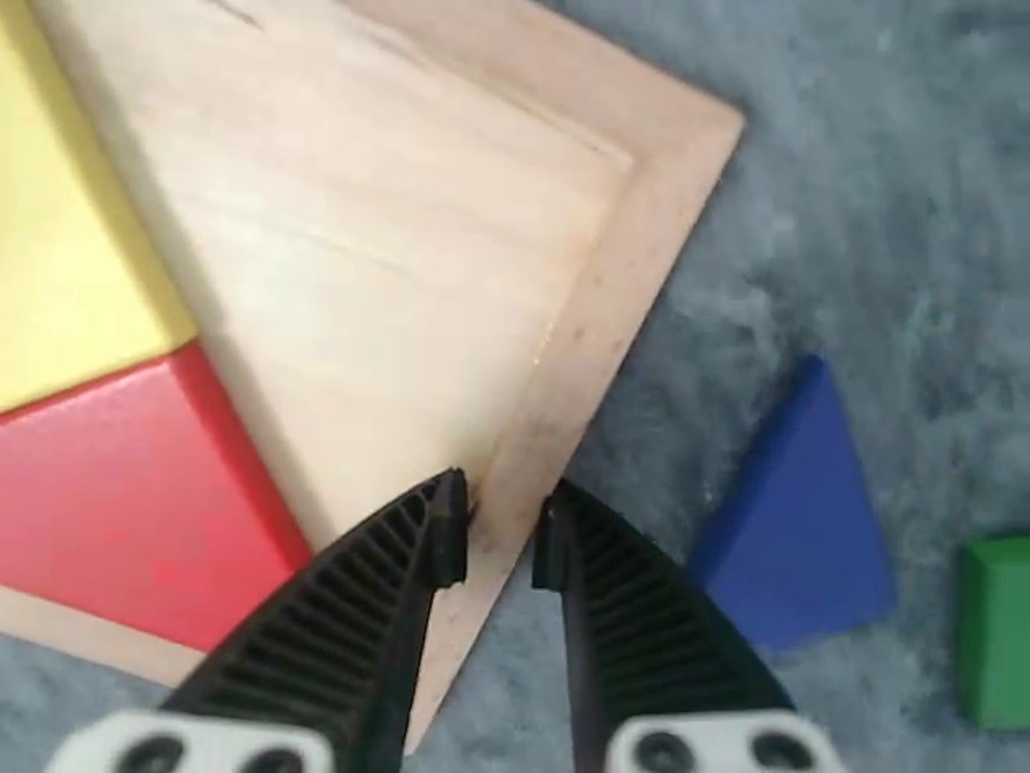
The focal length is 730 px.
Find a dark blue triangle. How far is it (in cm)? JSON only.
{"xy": [792, 559], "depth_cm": 12.7}
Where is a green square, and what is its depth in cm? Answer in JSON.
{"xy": [995, 564], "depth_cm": 12.7}
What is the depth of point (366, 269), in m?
0.12
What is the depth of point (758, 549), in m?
0.13
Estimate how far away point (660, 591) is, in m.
0.10
